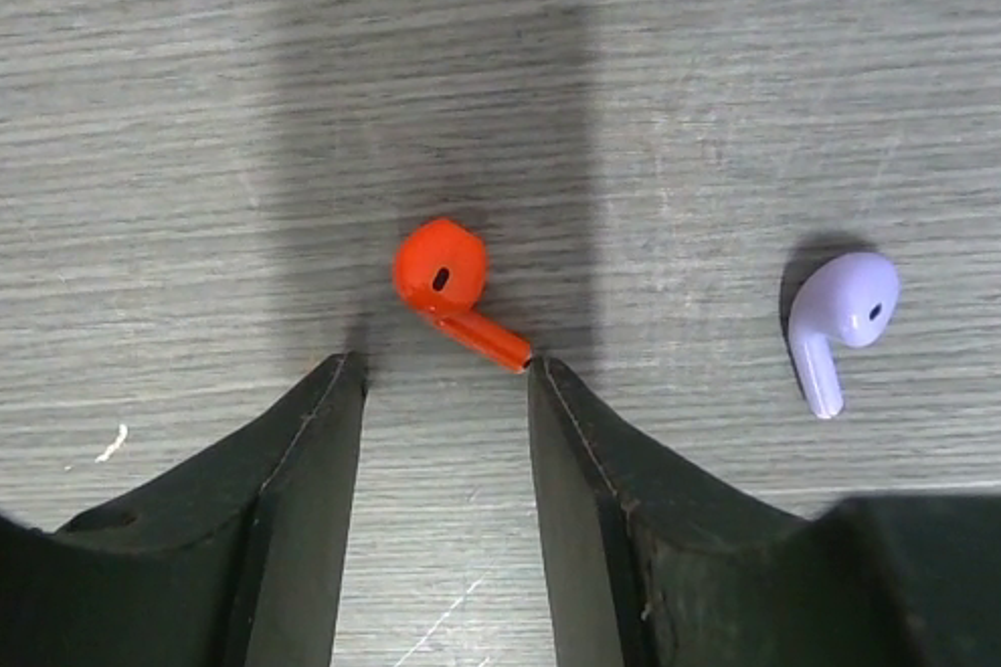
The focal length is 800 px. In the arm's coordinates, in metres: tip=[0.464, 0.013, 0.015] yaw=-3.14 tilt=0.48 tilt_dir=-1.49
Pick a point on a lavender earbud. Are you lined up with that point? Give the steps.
Lavender earbud: at (840, 320)
Spot straight below the gripper: (442, 370)
Error right in the image ≈ 0.067 m
Error up in the image ≈ 0.017 m
Image right, in the arm's axes = (cos(yaw), sin(yaw)) = (cos(-3.14), sin(-3.14)) = (-1.000, -0.002)
Image up, in the arm's axes = (-sin(yaw), cos(yaw)) = (0.002, -1.000)
Move = error right × image right + error up × image up = 0.067 × (-1.000, -0.002) + 0.017 × (0.002, -1.000) = (-0.067, -0.017) m
Target = tip + move = (0.464, 0.013) + (-0.067, -0.017) = (0.397, -0.004) m
Distance to move = √((-0.067)² + (-0.017)²) = 0.069 m
Lined up (within 0.02 m)? 0.069 ≥ 0.02, so no
